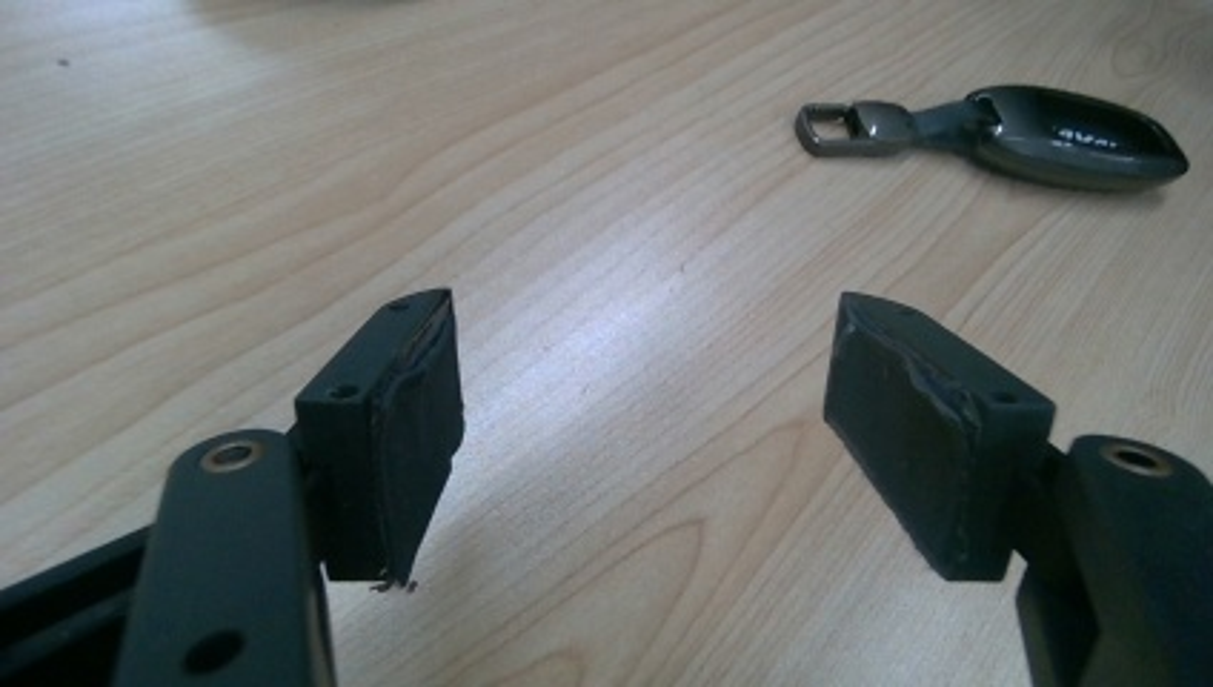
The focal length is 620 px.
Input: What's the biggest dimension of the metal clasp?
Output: about 43 mm
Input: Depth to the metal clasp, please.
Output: about 216 mm
